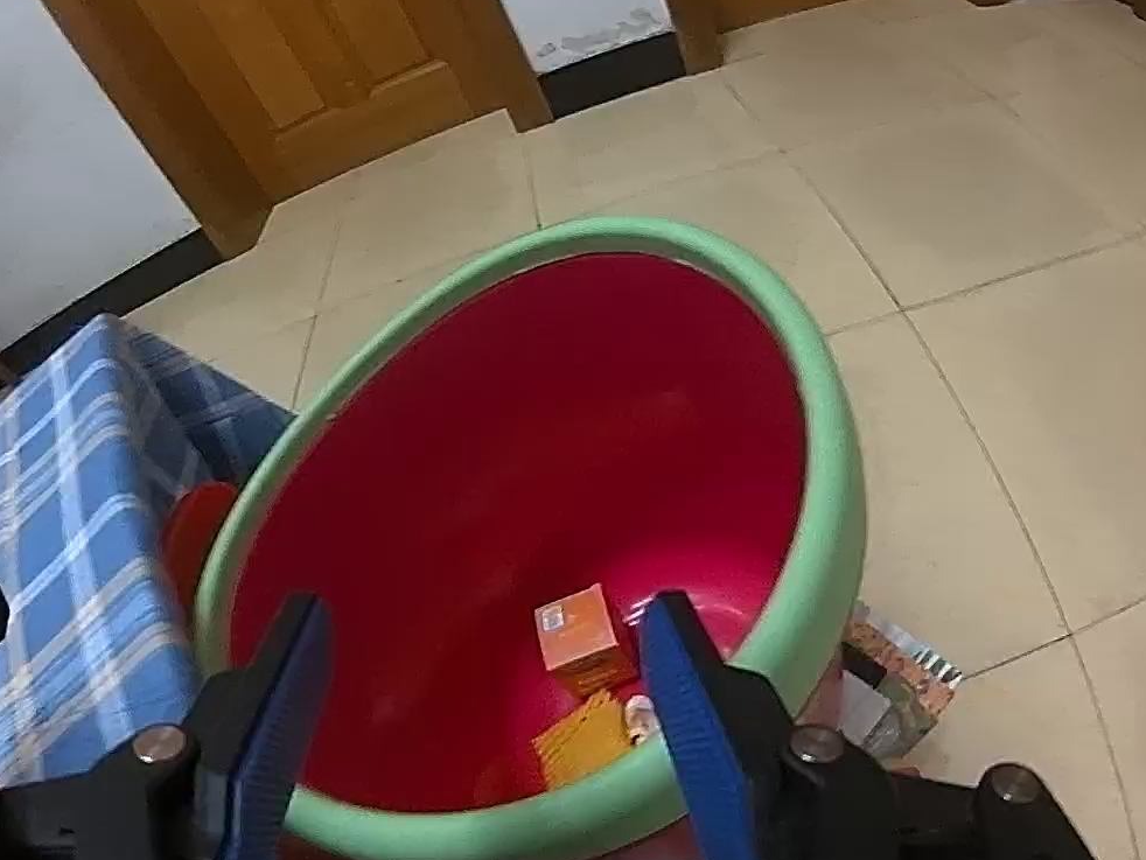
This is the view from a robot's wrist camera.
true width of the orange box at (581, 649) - 4.3 centimeters
